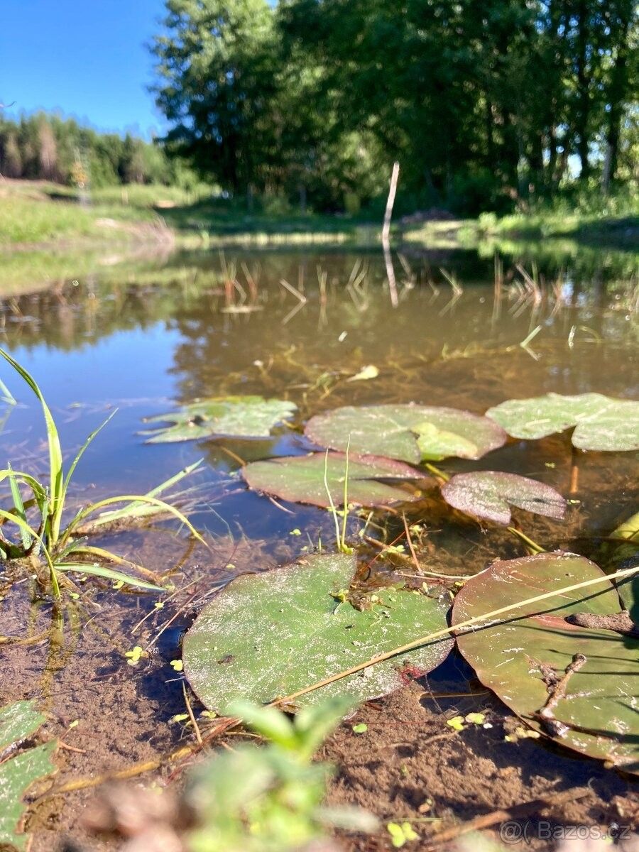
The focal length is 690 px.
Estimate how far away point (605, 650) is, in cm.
46.1
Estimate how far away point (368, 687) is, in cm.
45.5
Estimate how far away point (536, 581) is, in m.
0.530
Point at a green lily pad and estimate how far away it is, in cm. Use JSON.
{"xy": [305, 636], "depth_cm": 49.2}
